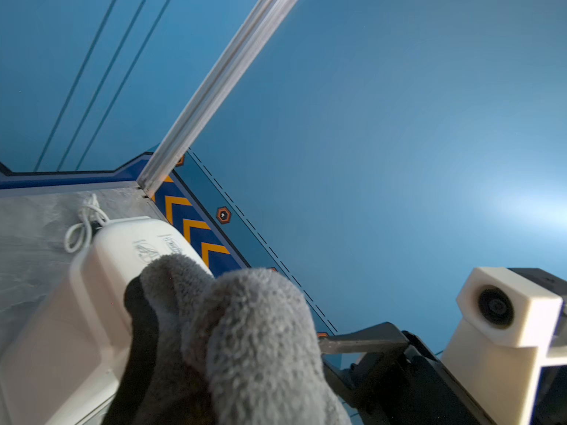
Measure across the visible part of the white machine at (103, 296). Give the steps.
True size ~ 26.2 cm
Edges: (12, 424), (159, 220)
Size in pixels = sqrt((159 - 12)**2 + (424 - 220)**2) = 251 px
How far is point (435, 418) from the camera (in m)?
0.15
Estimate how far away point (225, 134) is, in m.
0.63
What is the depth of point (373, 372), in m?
0.18
